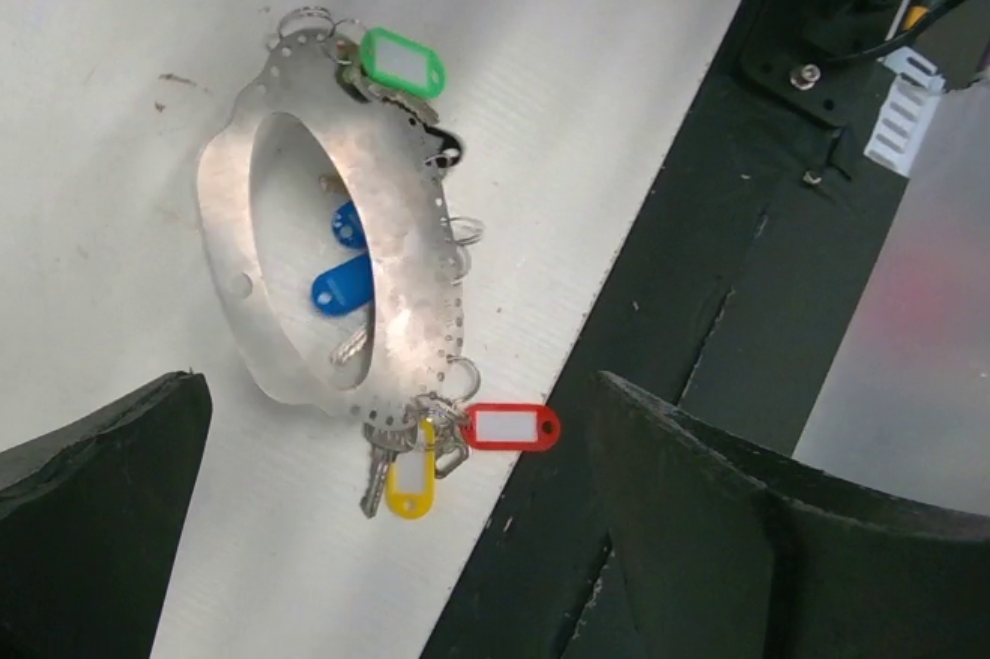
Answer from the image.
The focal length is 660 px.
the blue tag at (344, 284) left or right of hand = left
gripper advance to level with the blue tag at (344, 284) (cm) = 12
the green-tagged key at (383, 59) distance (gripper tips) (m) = 0.16
